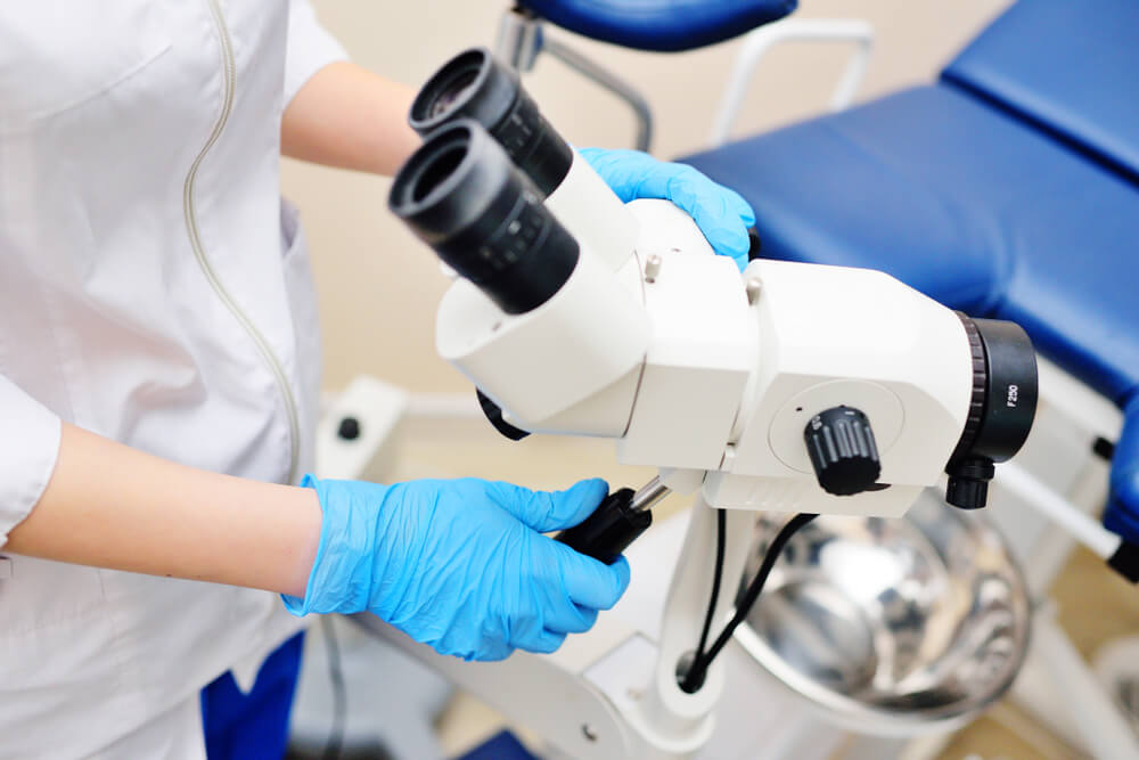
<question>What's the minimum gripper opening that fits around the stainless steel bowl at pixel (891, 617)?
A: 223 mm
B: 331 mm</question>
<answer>A</answer>
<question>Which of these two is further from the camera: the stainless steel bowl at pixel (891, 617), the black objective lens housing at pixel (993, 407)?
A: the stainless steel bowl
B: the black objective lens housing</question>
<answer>A</answer>
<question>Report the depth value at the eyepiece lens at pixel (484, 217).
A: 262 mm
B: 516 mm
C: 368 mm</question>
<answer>B</answer>
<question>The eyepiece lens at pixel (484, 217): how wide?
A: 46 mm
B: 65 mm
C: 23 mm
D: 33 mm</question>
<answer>A</answer>
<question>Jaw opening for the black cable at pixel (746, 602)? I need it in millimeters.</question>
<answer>6 mm</answer>
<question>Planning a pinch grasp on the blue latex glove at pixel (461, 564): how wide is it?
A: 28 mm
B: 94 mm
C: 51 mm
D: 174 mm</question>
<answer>B</answer>
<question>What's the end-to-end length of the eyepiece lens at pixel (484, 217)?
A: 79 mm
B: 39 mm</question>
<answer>A</answer>
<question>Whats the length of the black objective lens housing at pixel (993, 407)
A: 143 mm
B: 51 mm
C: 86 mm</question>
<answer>C</answer>
